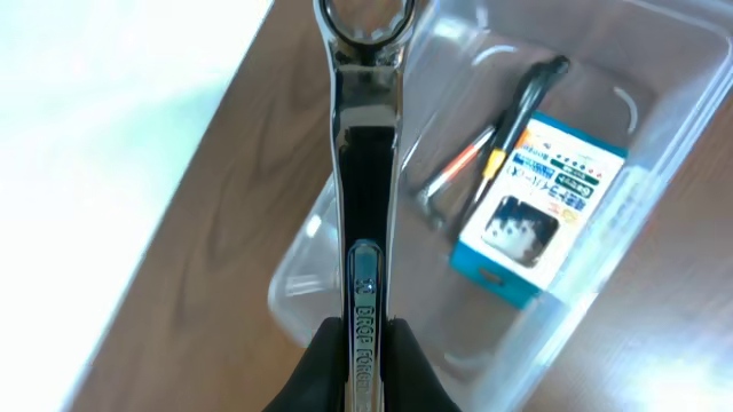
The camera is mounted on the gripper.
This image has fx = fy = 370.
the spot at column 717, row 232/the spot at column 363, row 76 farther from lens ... The spot at column 717, row 232
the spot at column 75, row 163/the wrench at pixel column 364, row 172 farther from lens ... The spot at column 75, row 163
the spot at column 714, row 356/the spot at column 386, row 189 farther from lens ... The spot at column 714, row 356
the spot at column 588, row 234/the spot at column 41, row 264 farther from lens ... The spot at column 41, row 264
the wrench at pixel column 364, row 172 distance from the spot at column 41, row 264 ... 47 centimeters
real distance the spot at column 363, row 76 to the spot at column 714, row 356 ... 36 centimeters
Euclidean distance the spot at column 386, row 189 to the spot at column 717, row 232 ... 33 centimeters
